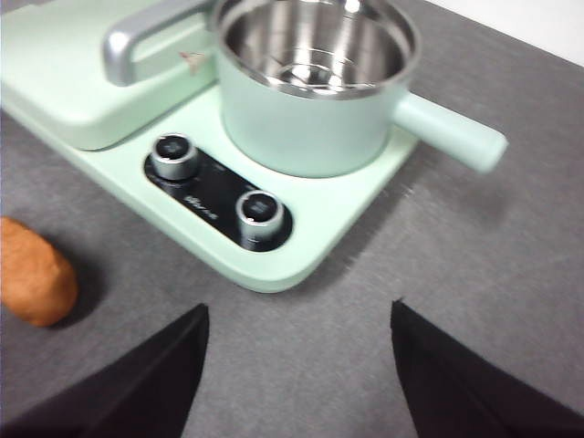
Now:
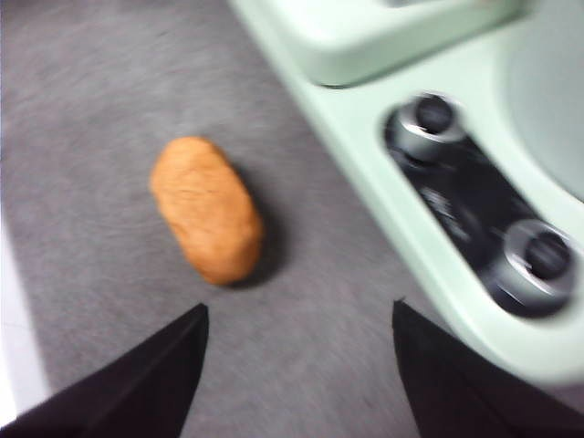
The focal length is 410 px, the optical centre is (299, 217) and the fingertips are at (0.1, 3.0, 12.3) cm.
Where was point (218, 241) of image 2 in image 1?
[31, 284]
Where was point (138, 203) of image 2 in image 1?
out of view
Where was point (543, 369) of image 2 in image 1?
[289, 271]
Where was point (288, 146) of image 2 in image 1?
[85, 207]
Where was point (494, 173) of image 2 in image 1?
[231, 174]
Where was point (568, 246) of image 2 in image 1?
[271, 198]
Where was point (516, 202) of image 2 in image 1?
[246, 185]
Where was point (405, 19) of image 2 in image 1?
[139, 91]
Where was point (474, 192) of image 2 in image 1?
[216, 189]
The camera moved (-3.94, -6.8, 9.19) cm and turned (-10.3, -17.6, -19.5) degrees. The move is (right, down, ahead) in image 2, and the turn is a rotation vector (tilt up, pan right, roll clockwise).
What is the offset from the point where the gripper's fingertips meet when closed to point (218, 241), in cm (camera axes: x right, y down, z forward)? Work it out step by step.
Match in image 1: (31, 284)
Lens distortion: small
Without the rotation = (31, 284) rotated by (10.3, 17.6, 19.5) degrees = (188, 145)
Shift in y = 145 - 241 = -96 px
Pixels from centre = 145 - 217 = -72 px
Depth = (focal length * move down - pixels from centre * move ahead) / shift = (410 * (-6.8) - (-72) * 9.19) / (-96) = (-2788 - (-661.68)) / (-96) = -2126.32 / (-96) = 22.1 cm
Right of the camera = (x - centre x) * depth / focal length = (218 - 299) * 22.1 / 410 = -4.4 cm
Down from the camera = (y - centre y) * depth / focal length = (241 - 217) * 22.1 / 410 = 1.3 cm
Offset = (right, down, depth) - fingertips = (-4.4, 1.3, 22.1) - (0.1, 3.0, 12.3) = (-4.5, -1.7, 9.8) cm
Would closing now pinch that exact spot? no
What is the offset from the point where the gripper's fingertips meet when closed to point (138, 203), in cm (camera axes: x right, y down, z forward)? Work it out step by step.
Match in image 1: out of view, so can't triangulate
Estimated depth ≈ 27.8 cm
Right of the camera = (x - centre x) * depth / focal length = (138 - 299) * 27.8 / 410 = -10.9 cm
Down from the camera = (y - centre y) * depth / focal length = (203 - 217) * 27.8 / 410 = -0.9 cm
Offset = (right, down, depth) - fingertips = (-10.9, -0.9, 27.8) - (0.1, 3.0, 12.3) = (-11.0, -3.9, 15.5) cm
Would closing now pinch that exact spot? no
